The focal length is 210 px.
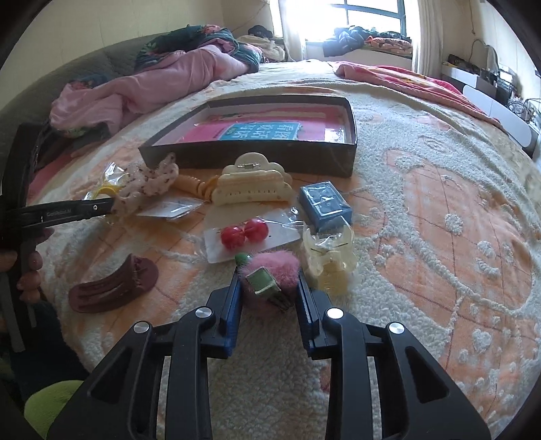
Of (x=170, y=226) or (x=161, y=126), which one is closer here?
(x=170, y=226)

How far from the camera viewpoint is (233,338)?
7.2 centimetres

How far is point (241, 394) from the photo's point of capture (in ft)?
0.277

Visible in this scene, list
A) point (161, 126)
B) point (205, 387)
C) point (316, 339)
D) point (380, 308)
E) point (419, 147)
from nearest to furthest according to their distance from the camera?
point (205, 387) → point (316, 339) → point (380, 308) → point (419, 147) → point (161, 126)

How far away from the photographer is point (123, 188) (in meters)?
0.180

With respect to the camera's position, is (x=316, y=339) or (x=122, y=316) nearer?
(x=316, y=339)

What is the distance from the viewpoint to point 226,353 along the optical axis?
6.3cm

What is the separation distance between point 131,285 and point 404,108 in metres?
0.600

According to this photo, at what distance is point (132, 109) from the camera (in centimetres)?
62.1

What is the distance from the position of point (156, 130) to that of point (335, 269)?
551 mm

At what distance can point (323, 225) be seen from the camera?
144mm

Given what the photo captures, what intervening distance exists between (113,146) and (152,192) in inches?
18.68

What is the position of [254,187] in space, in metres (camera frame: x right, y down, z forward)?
(-0.012, -0.031, 0.182)

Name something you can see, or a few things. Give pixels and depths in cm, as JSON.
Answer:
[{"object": "pink pompom clip", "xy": [270, 274], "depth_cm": 10.2}]

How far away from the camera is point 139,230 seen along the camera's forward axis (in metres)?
0.183

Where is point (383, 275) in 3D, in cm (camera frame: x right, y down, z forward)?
(7.9, 3.7, 12.5)

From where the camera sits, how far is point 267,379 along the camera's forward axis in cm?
8.9

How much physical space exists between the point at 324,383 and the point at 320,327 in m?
0.049
